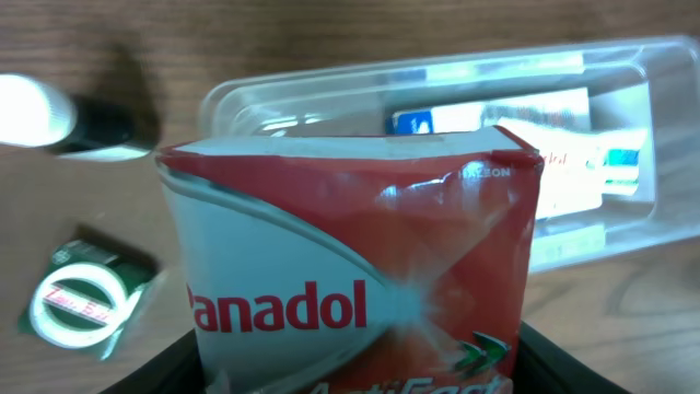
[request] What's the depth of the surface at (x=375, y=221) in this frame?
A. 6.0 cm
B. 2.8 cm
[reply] A
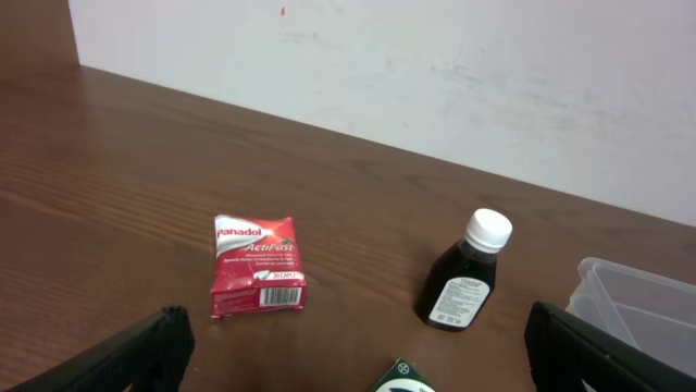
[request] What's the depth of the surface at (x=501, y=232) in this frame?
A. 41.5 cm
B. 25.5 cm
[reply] B
